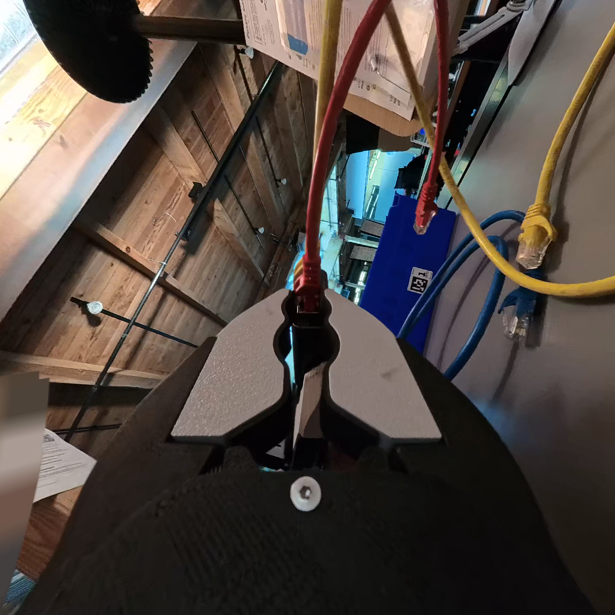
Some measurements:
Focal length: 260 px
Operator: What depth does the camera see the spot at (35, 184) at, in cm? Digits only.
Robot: 158.4
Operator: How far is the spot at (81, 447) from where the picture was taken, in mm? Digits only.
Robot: 3008
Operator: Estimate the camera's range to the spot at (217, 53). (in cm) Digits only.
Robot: 305.9
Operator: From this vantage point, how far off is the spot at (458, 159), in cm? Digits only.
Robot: 59.2
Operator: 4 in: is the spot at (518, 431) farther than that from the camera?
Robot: Yes.
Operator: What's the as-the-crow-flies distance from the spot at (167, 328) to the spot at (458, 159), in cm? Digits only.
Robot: 404.5
